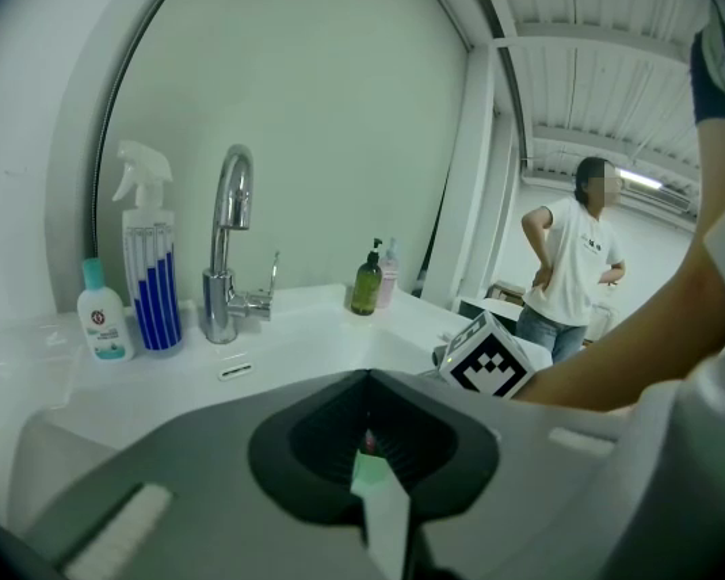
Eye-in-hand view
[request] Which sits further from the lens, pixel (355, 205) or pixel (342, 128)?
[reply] Pixel (355, 205)
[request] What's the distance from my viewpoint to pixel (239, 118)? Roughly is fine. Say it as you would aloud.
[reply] Thirty-four centimetres
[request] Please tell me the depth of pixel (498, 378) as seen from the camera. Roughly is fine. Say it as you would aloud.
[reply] Fifteen centimetres
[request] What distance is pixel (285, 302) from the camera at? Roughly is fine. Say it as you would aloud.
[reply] Forty centimetres
